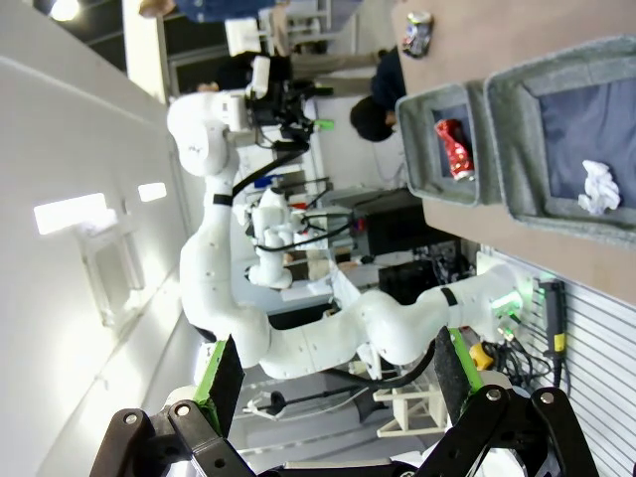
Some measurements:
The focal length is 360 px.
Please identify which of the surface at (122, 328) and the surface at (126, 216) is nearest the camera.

the surface at (122, 328)

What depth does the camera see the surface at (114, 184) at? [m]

3.22 meters

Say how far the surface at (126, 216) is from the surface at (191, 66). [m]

3.14 meters

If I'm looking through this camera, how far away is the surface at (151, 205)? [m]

4.20 meters

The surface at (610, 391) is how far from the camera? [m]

0.51 meters

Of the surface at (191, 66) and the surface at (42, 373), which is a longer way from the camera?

the surface at (191, 66)

